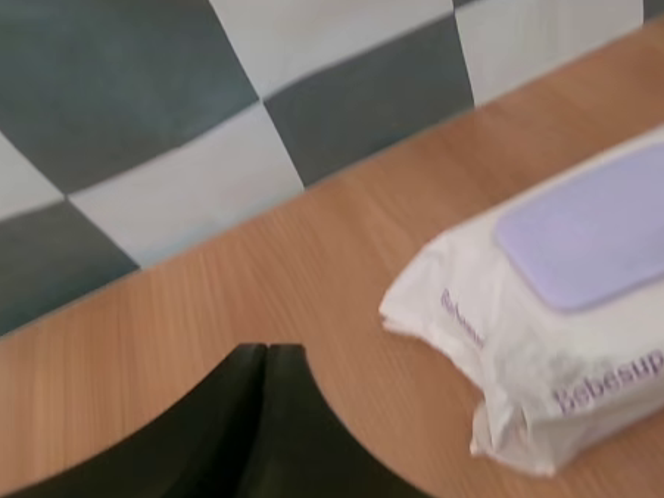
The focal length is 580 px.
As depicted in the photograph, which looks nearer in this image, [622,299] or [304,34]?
[622,299]

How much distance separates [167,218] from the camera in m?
0.443

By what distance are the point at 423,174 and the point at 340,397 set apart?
18.0cm

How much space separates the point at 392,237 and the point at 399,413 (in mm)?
126

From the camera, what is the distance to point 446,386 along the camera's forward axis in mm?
332

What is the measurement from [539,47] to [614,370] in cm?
28.8

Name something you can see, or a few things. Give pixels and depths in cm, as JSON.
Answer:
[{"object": "pack", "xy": [616, 285], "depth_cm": 25.4}]

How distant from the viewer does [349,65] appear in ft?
1.336

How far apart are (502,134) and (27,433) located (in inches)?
16.02

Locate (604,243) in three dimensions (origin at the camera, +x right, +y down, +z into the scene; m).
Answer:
(0.126, -0.003, 0.265)

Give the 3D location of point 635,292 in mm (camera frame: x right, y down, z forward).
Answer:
(135, 19, 254)

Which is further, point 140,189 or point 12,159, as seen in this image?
point 140,189

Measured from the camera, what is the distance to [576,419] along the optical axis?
0.254 meters

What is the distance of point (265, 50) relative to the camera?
14.98 inches

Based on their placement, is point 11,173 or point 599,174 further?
point 11,173

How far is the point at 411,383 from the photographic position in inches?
13.35

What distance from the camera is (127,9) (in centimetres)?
32.8

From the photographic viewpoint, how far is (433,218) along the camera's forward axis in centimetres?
40.5
